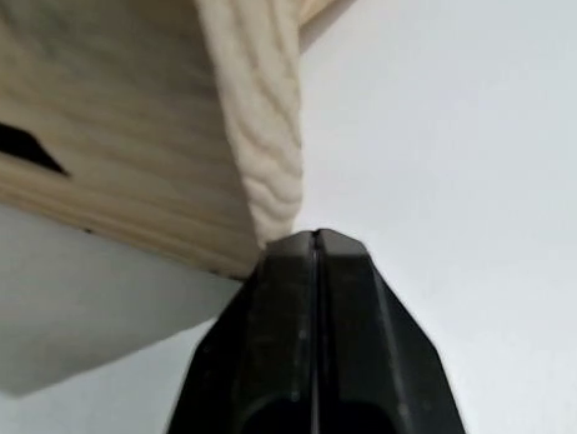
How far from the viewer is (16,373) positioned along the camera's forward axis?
87mm

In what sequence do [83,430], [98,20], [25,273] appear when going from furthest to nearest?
[25,273] → [83,430] → [98,20]

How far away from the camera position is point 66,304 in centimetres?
9.7

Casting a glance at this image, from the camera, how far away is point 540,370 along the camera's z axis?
0.084m

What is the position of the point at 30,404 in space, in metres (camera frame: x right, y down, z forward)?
(-0.056, 0.040, 0.083)

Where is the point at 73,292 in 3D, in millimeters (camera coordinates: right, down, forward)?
(-54, 19, 98)

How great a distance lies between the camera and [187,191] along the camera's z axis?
76 millimetres

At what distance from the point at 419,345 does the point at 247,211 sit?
40 millimetres

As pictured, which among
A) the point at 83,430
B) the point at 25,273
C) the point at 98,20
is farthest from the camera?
the point at 25,273

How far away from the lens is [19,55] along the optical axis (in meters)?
0.064

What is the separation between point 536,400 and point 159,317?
3.49 inches

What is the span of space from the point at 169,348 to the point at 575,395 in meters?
0.092

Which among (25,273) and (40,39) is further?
(25,273)

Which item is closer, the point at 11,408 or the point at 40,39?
the point at 40,39

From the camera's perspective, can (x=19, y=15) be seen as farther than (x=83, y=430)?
No

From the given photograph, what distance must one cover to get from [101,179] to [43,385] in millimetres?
47

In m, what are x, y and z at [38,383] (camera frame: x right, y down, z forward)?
(-0.055, 0.037, 0.086)

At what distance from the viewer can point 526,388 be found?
8.2cm

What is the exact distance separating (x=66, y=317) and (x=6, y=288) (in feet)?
0.065

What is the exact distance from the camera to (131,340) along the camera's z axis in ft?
0.295

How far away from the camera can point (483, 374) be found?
0.084m

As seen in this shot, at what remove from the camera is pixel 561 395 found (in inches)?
3.18
